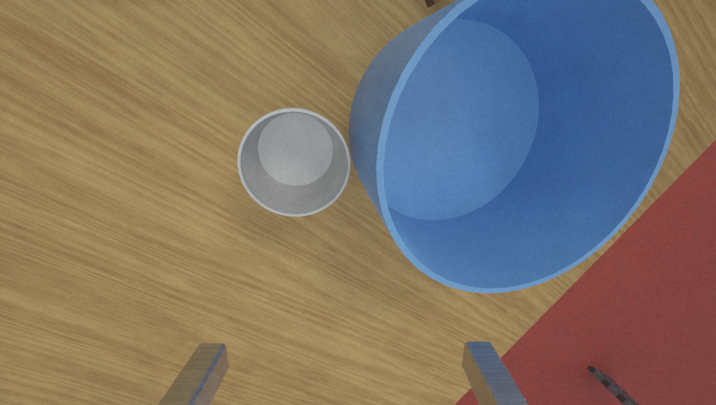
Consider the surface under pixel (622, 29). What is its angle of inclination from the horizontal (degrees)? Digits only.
89
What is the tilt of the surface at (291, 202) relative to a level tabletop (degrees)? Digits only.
85
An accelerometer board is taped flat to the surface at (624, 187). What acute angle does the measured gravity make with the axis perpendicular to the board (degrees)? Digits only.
90
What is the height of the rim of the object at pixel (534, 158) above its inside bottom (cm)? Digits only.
10.1
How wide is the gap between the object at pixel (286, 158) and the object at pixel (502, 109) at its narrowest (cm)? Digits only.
0.6
